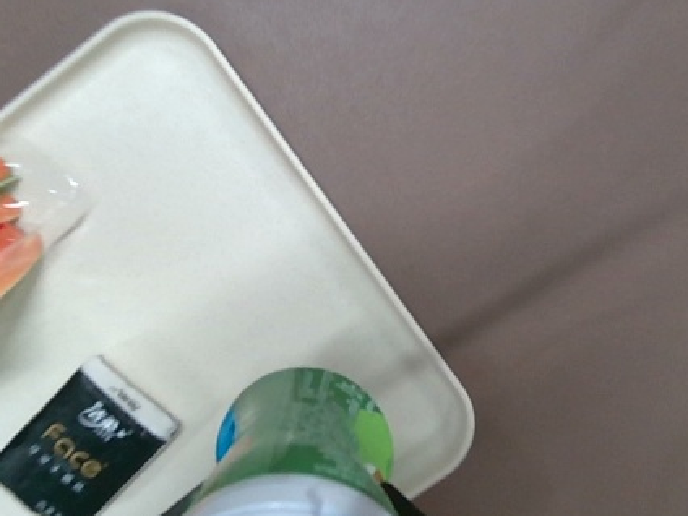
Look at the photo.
Find the depth of the small black packet.
29.0 cm
Not the length, the width: how wide is the small black packet?
5.3 cm
Please tell me the depth of the tray as seen from the camera.
30.5 cm
The small black packet — how long is it?
7.4 cm
The tray at x=211, y=271 and the small black packet at x=99, y=430: distance?
9.0 cm
